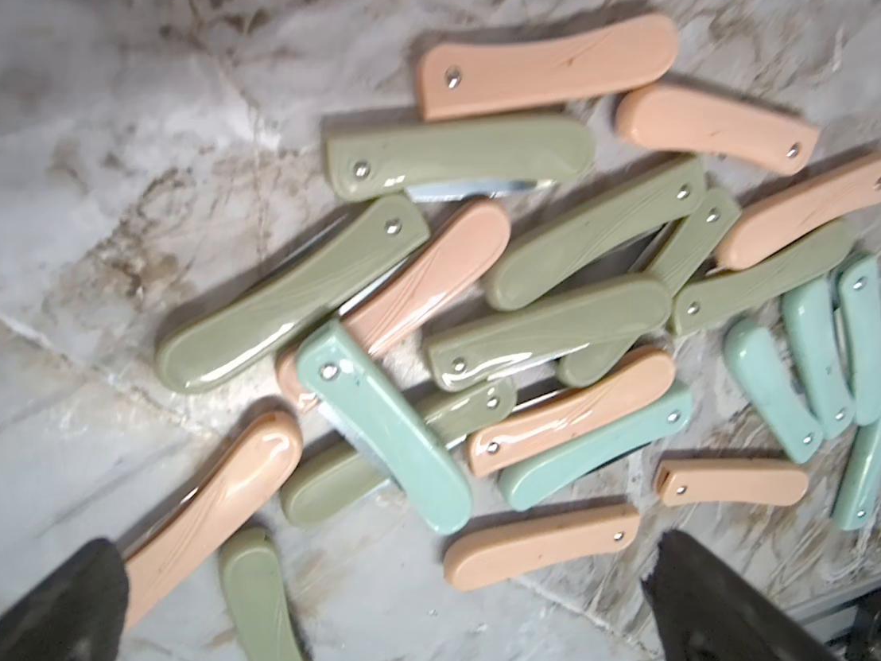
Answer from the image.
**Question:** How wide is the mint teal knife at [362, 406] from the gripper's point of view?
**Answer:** 0.024 m.

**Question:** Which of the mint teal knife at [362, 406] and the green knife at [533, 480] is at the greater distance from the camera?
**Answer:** The green knife.

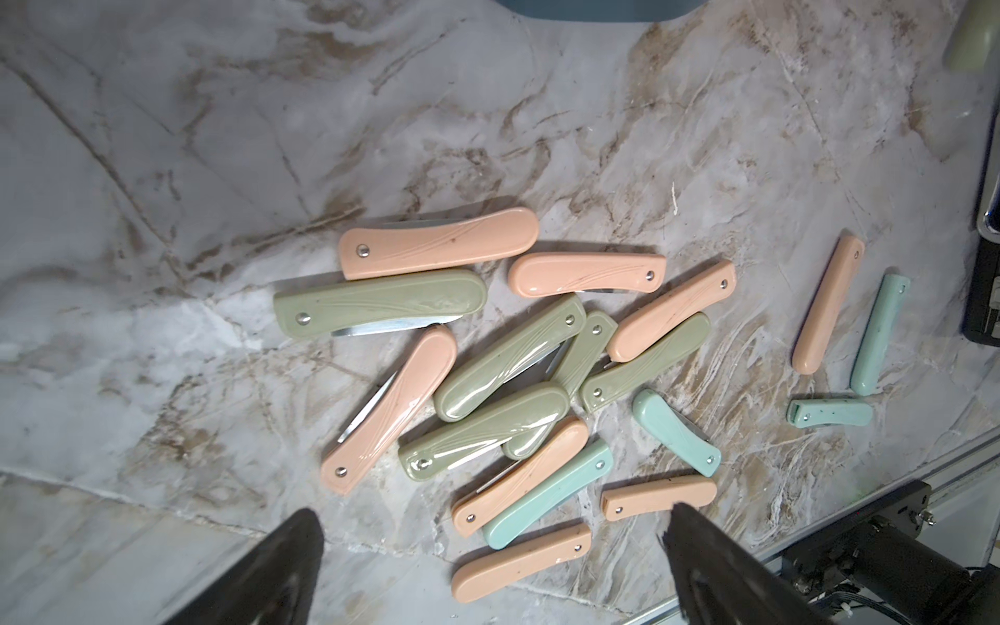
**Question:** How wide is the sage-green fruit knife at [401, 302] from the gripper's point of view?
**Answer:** 0.025 m.

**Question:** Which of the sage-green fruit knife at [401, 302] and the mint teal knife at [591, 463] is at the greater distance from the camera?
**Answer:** The mint teal knife.

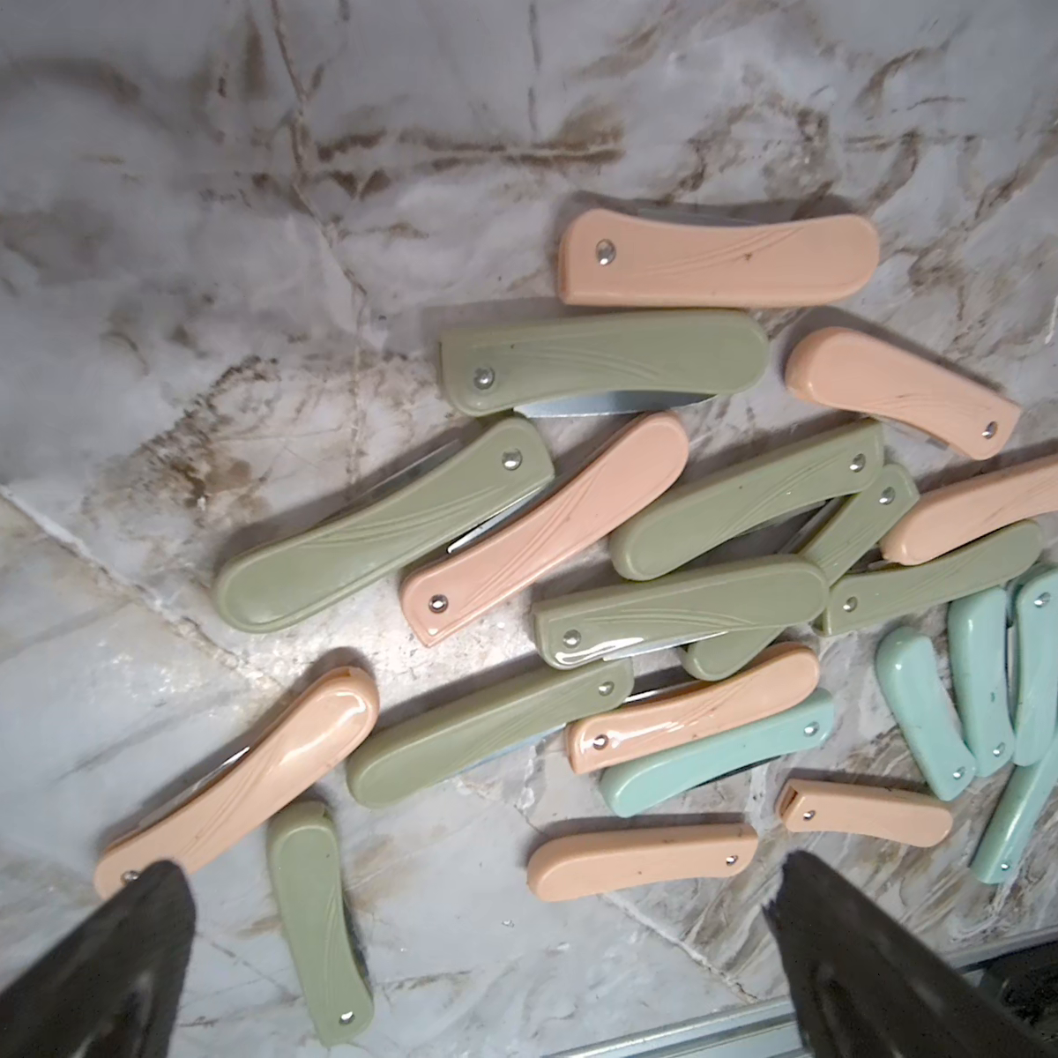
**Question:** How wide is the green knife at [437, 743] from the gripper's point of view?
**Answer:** 0.021 m.

